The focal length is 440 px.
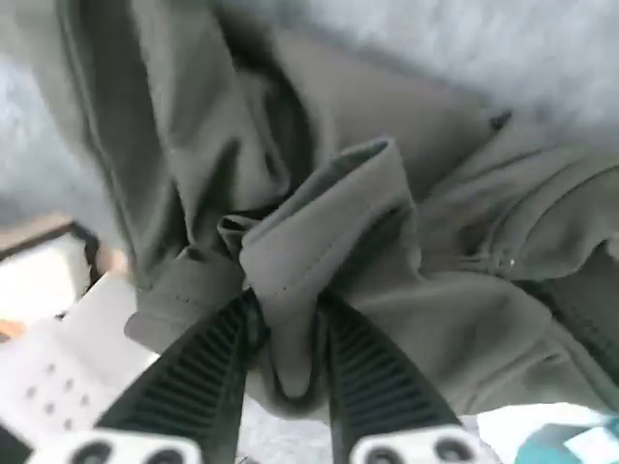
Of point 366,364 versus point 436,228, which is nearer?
point 366,364

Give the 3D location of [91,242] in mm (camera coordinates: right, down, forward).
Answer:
(-111, 7, 231)

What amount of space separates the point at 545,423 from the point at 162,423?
0.665ft

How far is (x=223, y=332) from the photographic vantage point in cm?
11.1

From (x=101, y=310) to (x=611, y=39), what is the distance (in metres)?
0.242

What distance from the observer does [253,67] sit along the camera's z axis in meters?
0.168

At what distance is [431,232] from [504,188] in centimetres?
3.2

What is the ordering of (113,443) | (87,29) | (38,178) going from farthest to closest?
(38,178), (87,29), (113,443)

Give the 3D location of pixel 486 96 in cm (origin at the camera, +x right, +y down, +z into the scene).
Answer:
(7.0, -5.1, 17.0)

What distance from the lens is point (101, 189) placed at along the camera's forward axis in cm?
21.6

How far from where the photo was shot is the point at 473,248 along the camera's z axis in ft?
0.591

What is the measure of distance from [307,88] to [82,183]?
0.406 feet

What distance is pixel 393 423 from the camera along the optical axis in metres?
0.082

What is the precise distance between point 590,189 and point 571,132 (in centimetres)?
2.4

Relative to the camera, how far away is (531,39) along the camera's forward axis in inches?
6.24

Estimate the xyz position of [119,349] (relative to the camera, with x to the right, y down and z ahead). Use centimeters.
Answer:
(-8.7, 5.7, 20.7)

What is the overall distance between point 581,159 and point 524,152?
22 millimetres

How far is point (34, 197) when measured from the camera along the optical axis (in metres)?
0.221

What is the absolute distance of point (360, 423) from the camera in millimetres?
83

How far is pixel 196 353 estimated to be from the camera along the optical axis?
10.1 cm

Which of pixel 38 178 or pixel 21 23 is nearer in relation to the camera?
pixel 21 23

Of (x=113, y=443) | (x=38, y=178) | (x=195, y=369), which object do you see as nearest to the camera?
(x=113, y=443)
